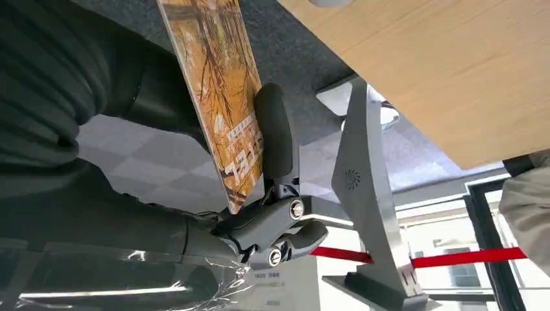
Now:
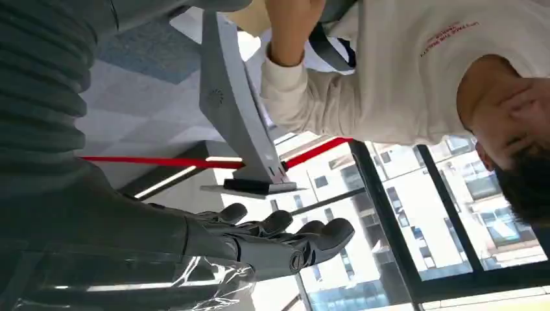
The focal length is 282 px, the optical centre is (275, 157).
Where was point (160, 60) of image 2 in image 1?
[296, 124]
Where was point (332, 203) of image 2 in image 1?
[443, 302]
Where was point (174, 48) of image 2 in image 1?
[312, 116]
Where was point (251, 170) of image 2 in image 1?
[380, 272]
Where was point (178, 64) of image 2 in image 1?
[311, 129]
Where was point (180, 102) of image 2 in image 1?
[300, 161]
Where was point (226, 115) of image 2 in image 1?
[360, 199]
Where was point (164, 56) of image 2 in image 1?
[300, 122]
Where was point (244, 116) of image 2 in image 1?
[381, 205]
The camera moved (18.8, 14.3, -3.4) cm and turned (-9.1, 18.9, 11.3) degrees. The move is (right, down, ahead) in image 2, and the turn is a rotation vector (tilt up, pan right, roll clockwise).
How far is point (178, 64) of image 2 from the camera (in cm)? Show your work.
Match in image 1: (311, 129)
Lens distortion: small
Corrected for the turn = (311, 129) rotated by (9.1, -18.9, -11.3) degrees = (206, 84)
Disparity in x = 206 - 178 = 28 px
Pixels from centre = 206 - 275 = -69 px
Depth = (focal length * move right - pixels from centre * move ahead) / disparity = (282 * 18.8 - (-69) * (-3.4)) / 28 = (5301.6 - 234.6) / 28 = 5067 / 28 = 181.0 cm
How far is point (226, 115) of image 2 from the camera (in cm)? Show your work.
Match in image 1: (360, 199)
Lens distortion: small
Corrected for the turn = (360, 199) rotated by (9.1, -18.9, -11.3) degrees = (267, 145)
Disparity in x = 267 - 226 = 41 px
Pixels from centre = 267 - 275 = -8 px
Depth = (focal length * move right - pixels from centre * move ahead) / disparity = (282 * 18.8 - (-8) * (-3.4)) / 41 = (5301.6 - 27.2) / 41 = 5274.4 / 41 = 128.6 cm
